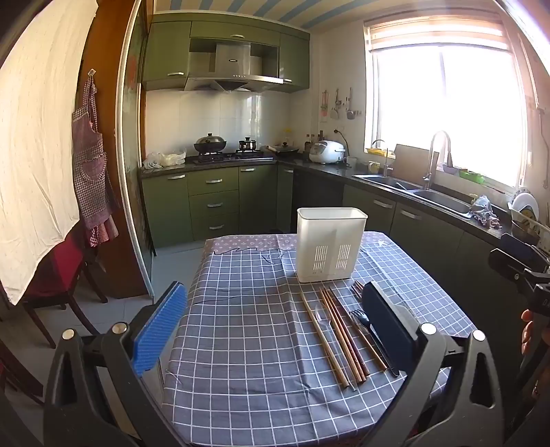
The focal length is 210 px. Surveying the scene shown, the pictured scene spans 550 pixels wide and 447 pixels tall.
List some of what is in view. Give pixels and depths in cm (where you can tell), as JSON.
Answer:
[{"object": "blue checked cloth", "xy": [241, 344], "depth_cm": 30.7}, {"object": "clear plastic spoon", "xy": [325, 320]}, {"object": "black plastic fork", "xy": [364, 323]}, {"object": "red chair", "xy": [58, 275]}, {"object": "white slotted utensil holder", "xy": [330, 244], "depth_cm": 42.5}]

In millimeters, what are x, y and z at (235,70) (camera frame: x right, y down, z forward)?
(-372, -1532, 1665)

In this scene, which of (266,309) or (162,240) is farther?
(162,240)

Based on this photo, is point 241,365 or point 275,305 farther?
point 275,305

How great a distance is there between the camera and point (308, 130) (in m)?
2.190

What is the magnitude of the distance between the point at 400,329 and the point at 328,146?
1880mm

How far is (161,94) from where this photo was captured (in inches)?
65.54

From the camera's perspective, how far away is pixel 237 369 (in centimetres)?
26.2

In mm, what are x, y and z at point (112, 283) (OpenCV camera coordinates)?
(-1157, 419, 1158)

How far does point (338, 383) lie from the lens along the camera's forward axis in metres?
0.235

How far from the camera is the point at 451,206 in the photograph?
950 mm

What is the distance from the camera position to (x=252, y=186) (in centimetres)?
197.9

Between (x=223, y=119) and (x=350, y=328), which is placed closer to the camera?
(x=350, y=328)

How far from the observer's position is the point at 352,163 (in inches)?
69.83

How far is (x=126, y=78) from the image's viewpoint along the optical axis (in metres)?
0.877

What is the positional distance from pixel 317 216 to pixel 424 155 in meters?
1.331

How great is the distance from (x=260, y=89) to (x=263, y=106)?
0.840 feet

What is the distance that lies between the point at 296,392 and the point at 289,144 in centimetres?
261.3
